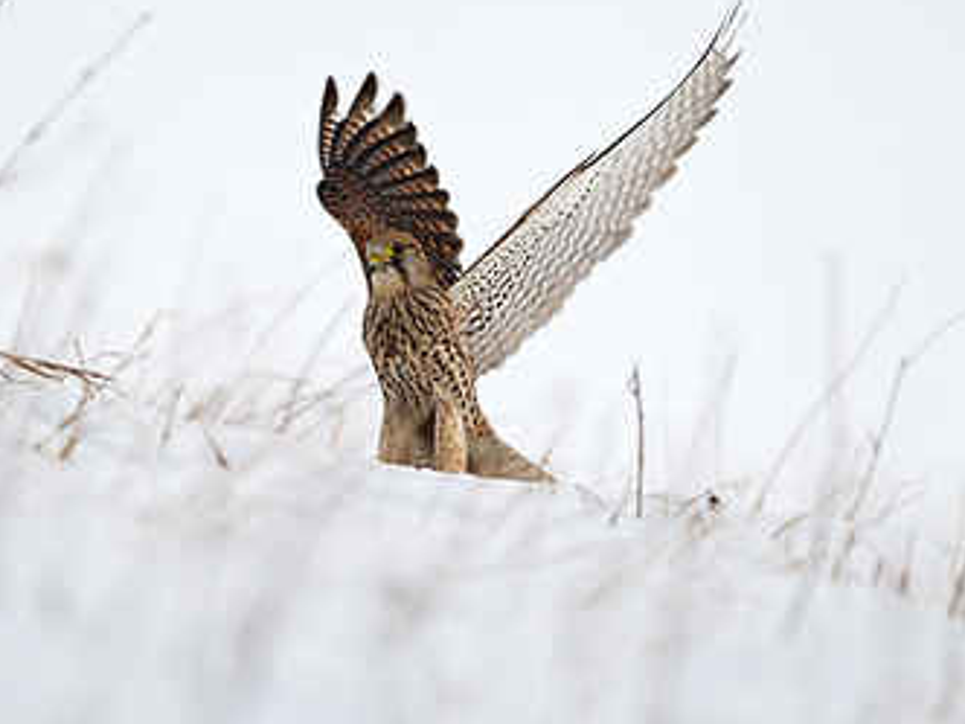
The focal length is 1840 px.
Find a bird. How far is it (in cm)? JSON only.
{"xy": [492, 289], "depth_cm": 185.0}
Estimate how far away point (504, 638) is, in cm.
110.3
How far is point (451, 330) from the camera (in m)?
1.800
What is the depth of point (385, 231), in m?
1.722
